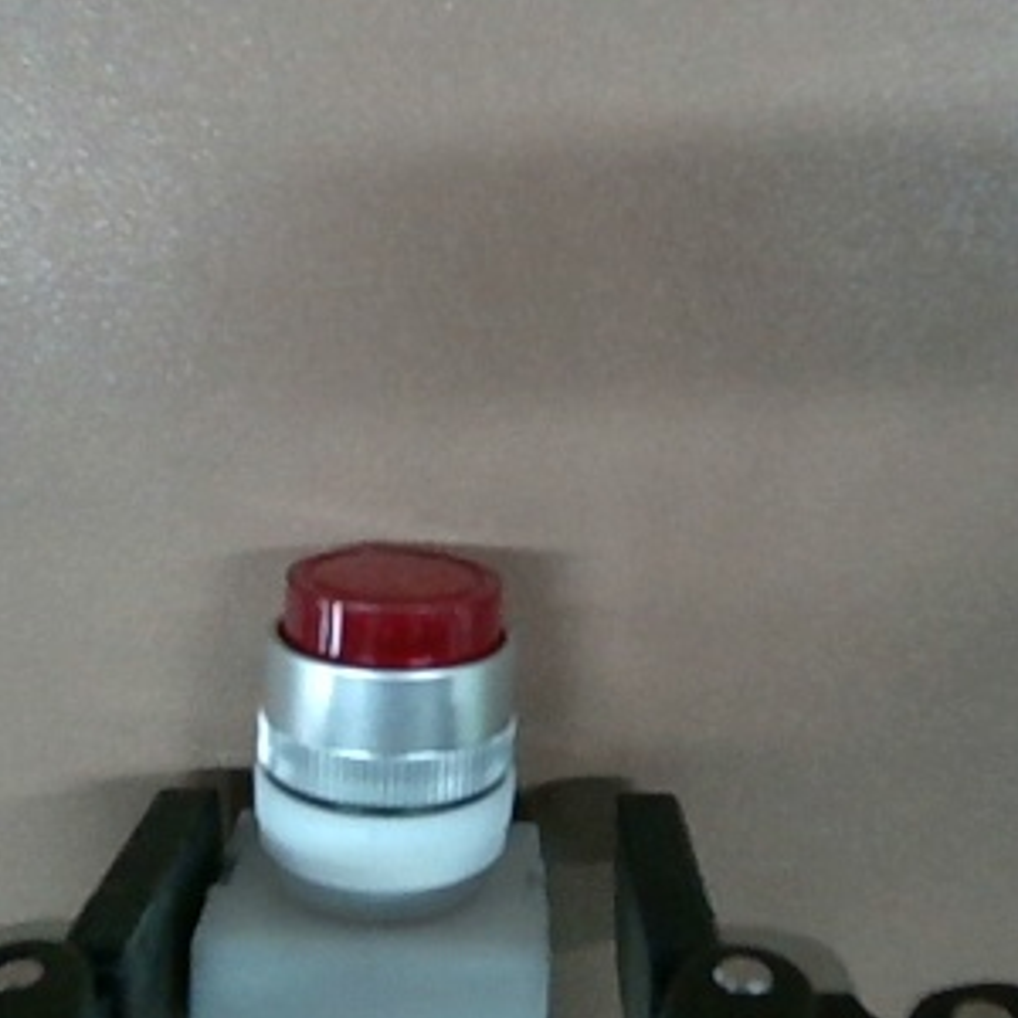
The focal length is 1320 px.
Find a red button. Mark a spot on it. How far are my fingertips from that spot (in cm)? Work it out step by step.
Where the fingertips would meet: at (413, 908), depth ≈ 16.4 cm
Red button: at (368, 602), depth ≈ 13.3 cm
Ahead = object depth − fingertip depth = 13.3 − 16.4 = -3.1 cm
Right of the fingertips ≈ -0.3 cm
Down from the fingertips ≈ -4.3 cm
Distance = √(ahead² + right² + down²) = √((-3.1)² + (-0.3)² + (-4.3)²) = 5.3 cm
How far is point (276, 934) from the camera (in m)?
0.135
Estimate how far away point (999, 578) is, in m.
0.157
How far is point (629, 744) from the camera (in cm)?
16.0
